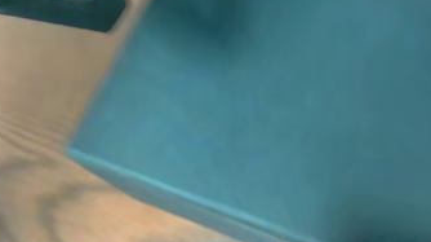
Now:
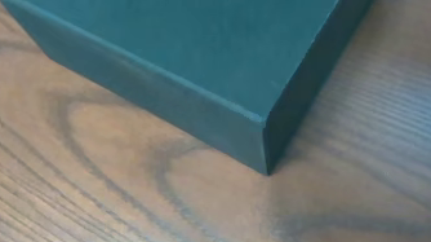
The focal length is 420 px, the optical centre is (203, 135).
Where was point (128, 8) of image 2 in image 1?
[230, 151]
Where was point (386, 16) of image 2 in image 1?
out of view
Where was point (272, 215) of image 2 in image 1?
out of view
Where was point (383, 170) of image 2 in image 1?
out of view
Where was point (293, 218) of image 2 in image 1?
out of view
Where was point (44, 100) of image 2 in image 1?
out of view
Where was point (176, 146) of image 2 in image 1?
out of view
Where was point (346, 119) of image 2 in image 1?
out of view
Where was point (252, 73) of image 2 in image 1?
out of view
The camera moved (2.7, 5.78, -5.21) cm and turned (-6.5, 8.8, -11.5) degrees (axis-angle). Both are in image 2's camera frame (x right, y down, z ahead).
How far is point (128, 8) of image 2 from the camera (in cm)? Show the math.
Match in image 1: (230, 151)
Lens distortion: small
Without the rotation = (230, 151) rotated by (6.5, -8.8, 11.5) degrees = (167, 102)
Disparity in y = 102 − 8 = 94 px
Pixels from centre = 102 − 135 = -33 px
Depth = (focal length × move down − pixels from centre × move ahead) ÷ disparity = (420 × 5.78 − (-33) × (-5.21)) ÷ 94 = (2427.6 − 171.93) ÷ 94 = 2255.67 ÷ 94 = 24.0 cm
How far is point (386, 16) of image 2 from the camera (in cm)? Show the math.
Match in image 1: out of view, so can't triangulate
Estimated depth ≈ 30.0 cm
